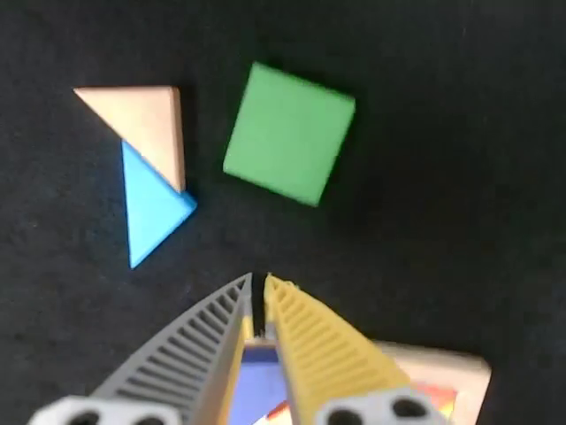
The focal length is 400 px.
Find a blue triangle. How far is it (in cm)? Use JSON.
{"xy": [156, 210], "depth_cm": 13.0}
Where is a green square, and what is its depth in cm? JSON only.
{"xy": [292, 121], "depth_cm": 11.4}
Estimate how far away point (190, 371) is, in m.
0.083
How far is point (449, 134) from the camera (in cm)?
12.0
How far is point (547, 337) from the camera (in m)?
0.146
